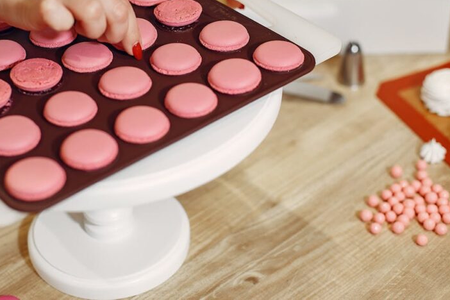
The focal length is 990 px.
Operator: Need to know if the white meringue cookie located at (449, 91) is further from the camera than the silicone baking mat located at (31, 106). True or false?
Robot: True.
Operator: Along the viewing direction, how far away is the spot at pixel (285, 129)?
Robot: 936 mm.
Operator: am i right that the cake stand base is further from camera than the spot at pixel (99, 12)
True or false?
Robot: True.
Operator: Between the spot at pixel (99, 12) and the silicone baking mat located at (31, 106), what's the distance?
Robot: 86 mm.
